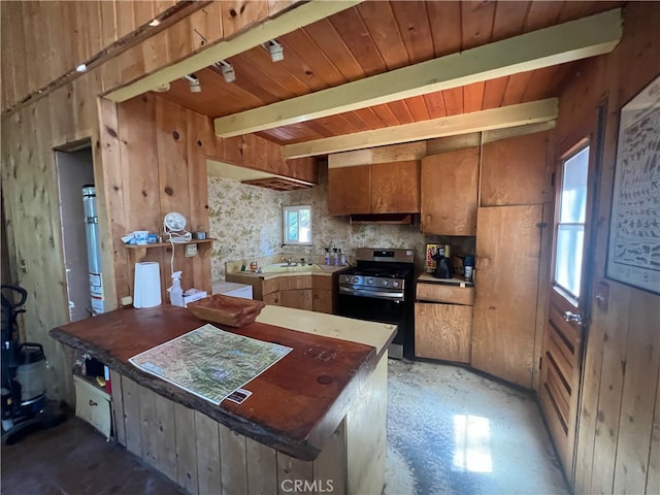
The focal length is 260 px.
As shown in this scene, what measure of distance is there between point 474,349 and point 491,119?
2.05 m

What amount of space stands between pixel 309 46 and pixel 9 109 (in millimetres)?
2383

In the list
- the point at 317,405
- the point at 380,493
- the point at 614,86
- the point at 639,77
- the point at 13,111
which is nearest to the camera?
the point at 317,405

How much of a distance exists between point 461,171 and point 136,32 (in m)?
2.52

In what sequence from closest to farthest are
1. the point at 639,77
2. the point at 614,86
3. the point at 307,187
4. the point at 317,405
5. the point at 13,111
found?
1. the point at 317,405
2. the point at 639,77
3. the point at 614,86
4. the point at 13,111
5. the point at 307,187

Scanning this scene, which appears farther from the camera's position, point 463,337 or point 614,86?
point 463,337

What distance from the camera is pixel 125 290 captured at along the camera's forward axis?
1.58 meters

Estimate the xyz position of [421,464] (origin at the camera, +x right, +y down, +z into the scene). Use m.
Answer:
(0.56, 1.34, 1.63)

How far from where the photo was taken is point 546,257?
209 centimetres

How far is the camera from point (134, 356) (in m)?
0.96

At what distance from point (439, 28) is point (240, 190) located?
2830 mm

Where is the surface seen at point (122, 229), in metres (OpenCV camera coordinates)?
(-1.23, -0.11, 1.56)

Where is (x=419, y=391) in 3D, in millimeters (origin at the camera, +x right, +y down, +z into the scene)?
(780, 1258, 2309)

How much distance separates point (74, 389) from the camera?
200 centimetres

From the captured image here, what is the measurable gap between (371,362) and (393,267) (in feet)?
8.14

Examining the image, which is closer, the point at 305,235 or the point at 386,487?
the point at 386,487

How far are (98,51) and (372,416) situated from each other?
2.25 m

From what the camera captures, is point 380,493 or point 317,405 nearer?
point 317,405

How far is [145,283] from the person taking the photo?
5.07ft

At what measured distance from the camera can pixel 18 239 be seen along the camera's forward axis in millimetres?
2207

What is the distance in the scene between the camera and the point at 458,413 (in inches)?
80.3

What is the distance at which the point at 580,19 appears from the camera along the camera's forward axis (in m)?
1.17

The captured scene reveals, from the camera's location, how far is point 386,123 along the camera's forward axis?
2.34 metres
